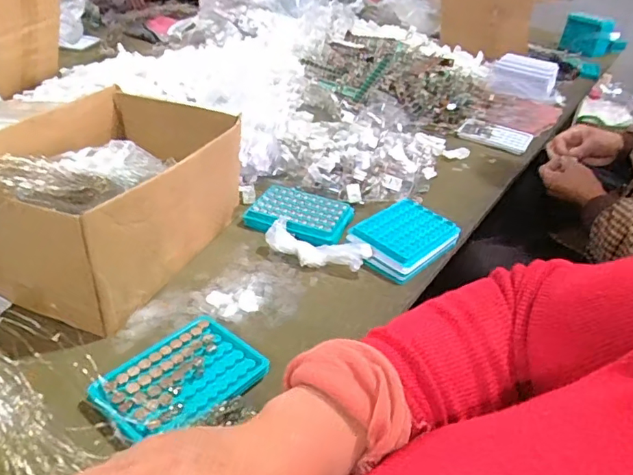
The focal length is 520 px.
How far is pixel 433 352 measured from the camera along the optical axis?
0.338 meters

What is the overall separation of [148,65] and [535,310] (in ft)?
3.254

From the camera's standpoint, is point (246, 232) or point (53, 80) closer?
point (246, 232)

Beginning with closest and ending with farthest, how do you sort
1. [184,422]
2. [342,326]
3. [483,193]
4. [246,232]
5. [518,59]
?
1. [184,422]
2. [342,326]
3. [246,232]
4. [483,193]
5. [518,59]

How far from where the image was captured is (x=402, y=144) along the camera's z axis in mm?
847

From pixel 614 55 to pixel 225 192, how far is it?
5.465ft

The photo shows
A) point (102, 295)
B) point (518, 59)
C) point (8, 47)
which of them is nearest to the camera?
point (102, 295)

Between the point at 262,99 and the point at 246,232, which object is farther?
the point at 262,99

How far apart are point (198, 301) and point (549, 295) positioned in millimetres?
358

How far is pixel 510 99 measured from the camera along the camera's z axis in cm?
118.3

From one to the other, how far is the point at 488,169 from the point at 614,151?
10.09 inches

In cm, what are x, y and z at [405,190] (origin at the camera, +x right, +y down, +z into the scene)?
(12.7, -6.7, 73.9)

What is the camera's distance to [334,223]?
0.684m

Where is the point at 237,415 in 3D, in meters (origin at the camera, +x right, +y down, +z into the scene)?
(-0.061, 0.137, 0.398)

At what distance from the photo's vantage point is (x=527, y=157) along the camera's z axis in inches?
38.85

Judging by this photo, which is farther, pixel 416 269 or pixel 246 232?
pixel 246 232

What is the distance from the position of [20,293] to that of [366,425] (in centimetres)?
40.8

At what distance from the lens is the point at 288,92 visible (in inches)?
42.52

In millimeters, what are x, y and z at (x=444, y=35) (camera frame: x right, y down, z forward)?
(415, -653, 1663)

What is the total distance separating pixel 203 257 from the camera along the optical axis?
0.637 m

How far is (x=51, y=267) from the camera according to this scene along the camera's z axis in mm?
483

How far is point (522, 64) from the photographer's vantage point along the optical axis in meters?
1.215

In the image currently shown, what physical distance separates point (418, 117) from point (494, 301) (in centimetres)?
73.7
